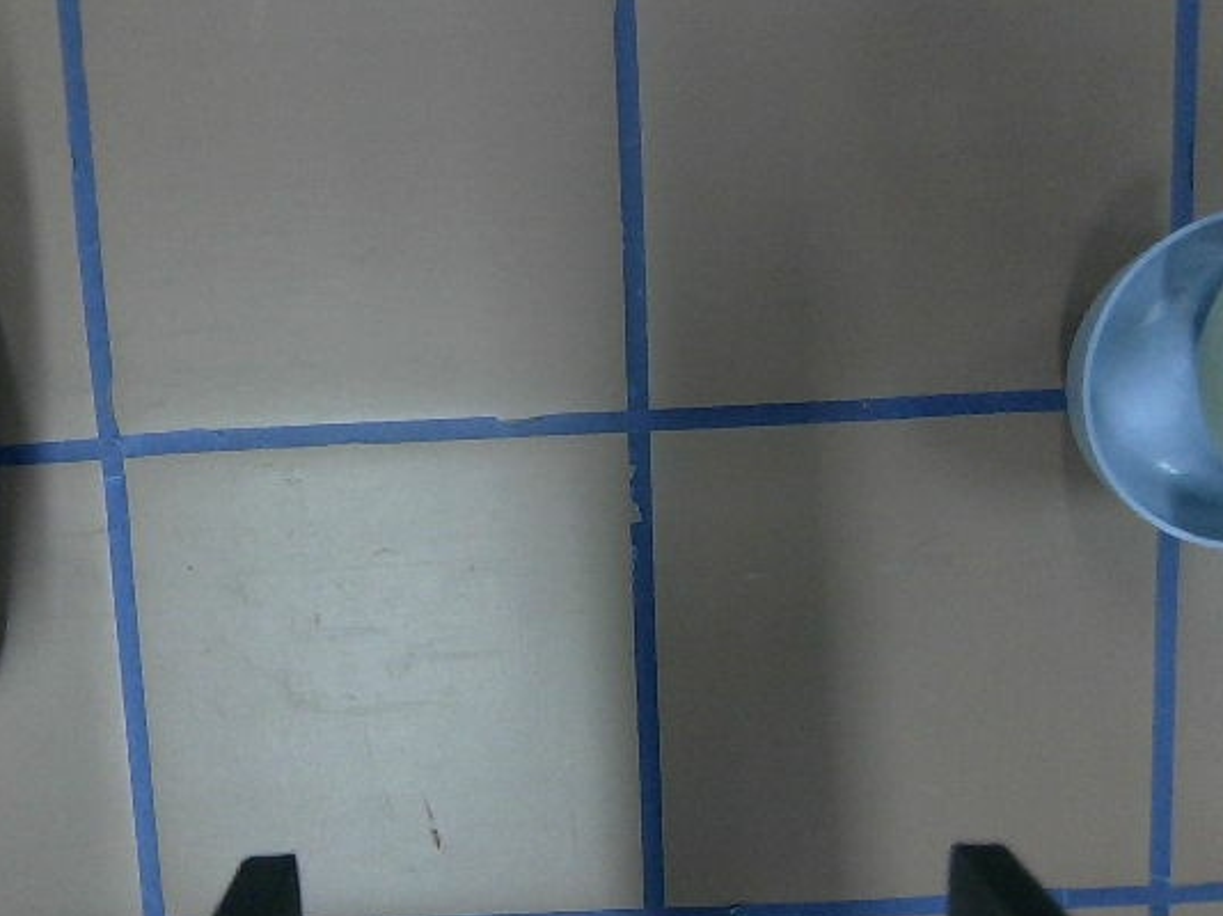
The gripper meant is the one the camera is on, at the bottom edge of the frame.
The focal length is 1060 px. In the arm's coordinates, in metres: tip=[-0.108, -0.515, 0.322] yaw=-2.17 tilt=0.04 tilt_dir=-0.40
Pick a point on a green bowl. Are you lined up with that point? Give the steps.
Green bowl: at (1219, 349)
Where the gripper would land: (573, 561)
Gap right in the picture ≈ 0.247 m
Gap up in the picture ≈ 0.087 m
Picture right, in the arm's axes = (cos(yaw), sin(yaw)) = (cos(-2.17), sin(-2.17)) = (-0.564, -0.826)
Picture up, in the arm's axes = (-sin(yaw), cos(yaw)) = (0.826, -0.564)
Move = gap right · picture right + gap up · picture up = 0.247 · (-0.564, -0.826) + 0.087 · (0.826, -0.564) = (-0.067, -0.253) m
Goal = tip + move = (-0.108, -0.515) + (-0.067, -0.253) = (-0.175, -0.768) m
Length of the move = √((-0.067)² + (-0.253)²) = 0.262 m
Lined up (within 0.02 m)? 0.262 ≥ 0.02, so no
